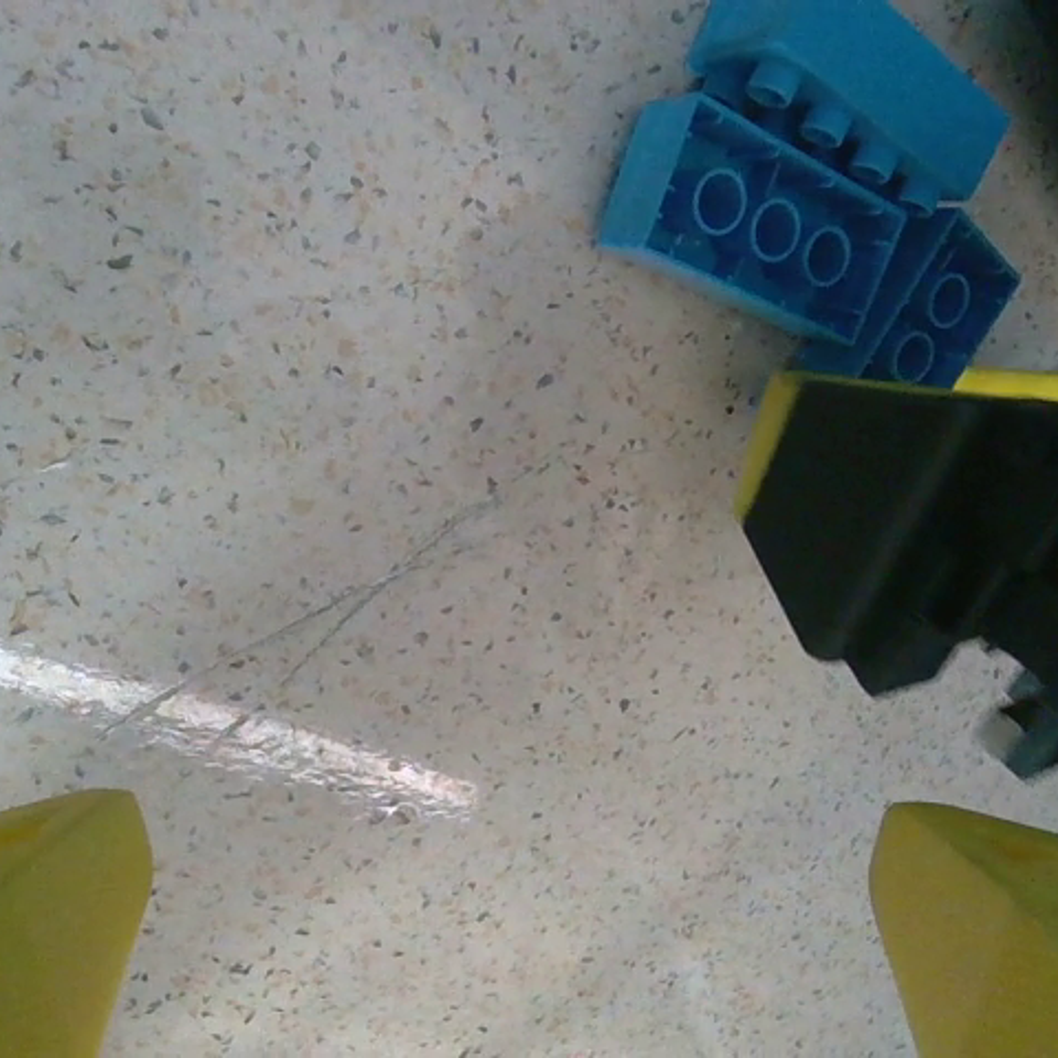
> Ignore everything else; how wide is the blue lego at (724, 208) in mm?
33
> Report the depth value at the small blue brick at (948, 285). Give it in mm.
211
